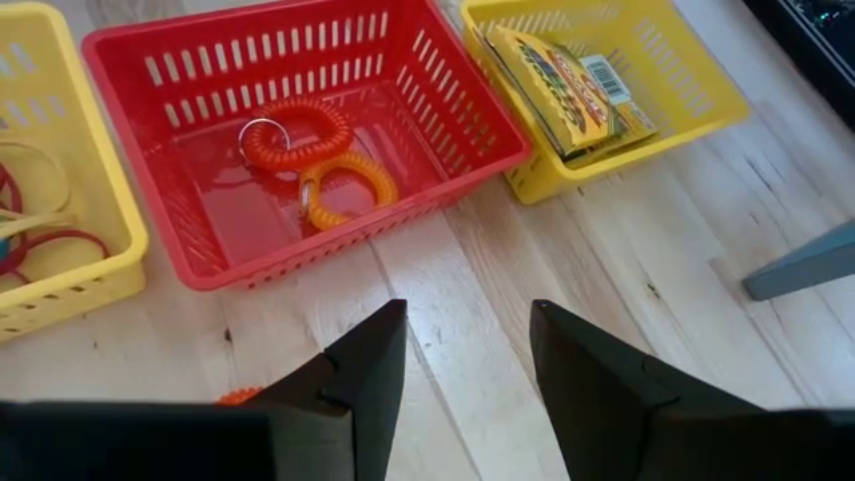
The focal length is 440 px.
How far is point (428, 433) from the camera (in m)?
0.195
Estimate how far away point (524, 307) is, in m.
0.232
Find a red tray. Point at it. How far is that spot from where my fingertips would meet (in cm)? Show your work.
Where the fingertips would meet: pixel (470, 316), depth ≈ 10.9 cm
Red tray: pixel (369, 54), depth ≈ 24.0 cm
Ahead = object depth - fingertip depth = 24.0 - 10.9 = 13.1 cm
Right of the fingertips ≈ -4.3 cm
Down from the fingertips ≈ -12.3 cm
Total distance = sqrt(ahead^2 + right^2 + down^2) = sqrt(13.1^2 + (-4.3)^2 + (-12.3)^2) = 18.5 cm
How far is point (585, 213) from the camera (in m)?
0.268
